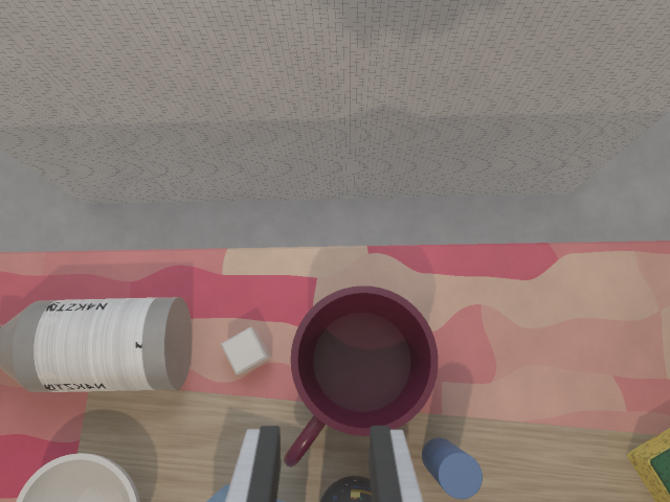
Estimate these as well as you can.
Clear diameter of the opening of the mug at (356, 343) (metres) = 0.08
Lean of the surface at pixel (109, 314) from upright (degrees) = 55
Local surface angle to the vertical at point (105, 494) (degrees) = 90
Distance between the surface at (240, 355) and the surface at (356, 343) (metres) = 0.09
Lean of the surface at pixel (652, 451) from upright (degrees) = 0
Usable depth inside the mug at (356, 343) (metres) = 0.07
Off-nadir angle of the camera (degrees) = 13
